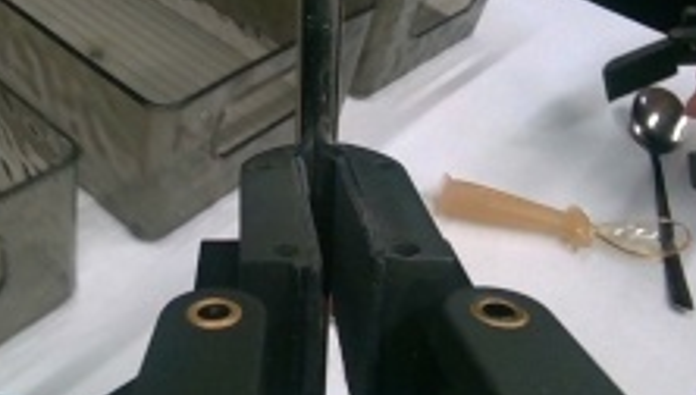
Tell me the distance from the viewpoint to the spot at pixel column 136, row 293. 10.8 inches.
Say whether the spot at pixel column 616, row 330 sits closer to the lens than the spot at pixel column 73, row 61 does. Reply YES or NO. NO.
distance from camera to the spot at pixel column 10, row 139? 9.7 inches.
Is the distance from the camera to the spot at pixel column 628, row 271 greater than the distance to the spot at pixel column 293, row 192? Reply YES or NO. YES.
What's the z-distance of the spot at pixel column 666, row 349 from the camera? 13.1 inches.
Estimate the distance that separates the spot at pixel column 666, row 349 and the spot at pixel column 293, row 192. 11.4 inches.
